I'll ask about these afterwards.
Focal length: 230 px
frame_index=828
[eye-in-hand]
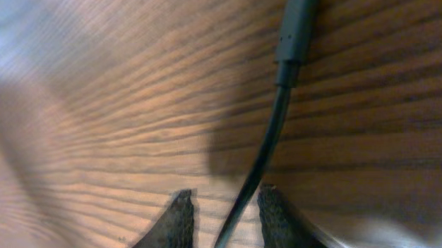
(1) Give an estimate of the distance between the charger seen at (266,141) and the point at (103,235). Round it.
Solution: Approx. 7 inches
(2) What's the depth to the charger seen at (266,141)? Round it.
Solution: Approx. 3 inches
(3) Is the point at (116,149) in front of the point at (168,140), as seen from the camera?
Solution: No
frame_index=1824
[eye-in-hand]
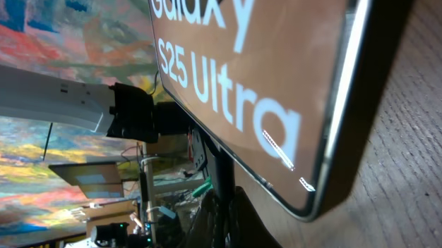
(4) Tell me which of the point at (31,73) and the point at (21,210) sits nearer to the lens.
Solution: The point at (31,73)
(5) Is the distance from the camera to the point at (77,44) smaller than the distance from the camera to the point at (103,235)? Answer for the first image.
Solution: Yes
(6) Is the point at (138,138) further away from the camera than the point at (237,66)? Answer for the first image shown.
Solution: Yes
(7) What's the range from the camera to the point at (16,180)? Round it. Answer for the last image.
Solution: Approx. 75 inches
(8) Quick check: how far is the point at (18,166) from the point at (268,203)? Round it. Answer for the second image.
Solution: Approx. 84 inches
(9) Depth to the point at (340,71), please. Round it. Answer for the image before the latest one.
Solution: Approx. 3 inches
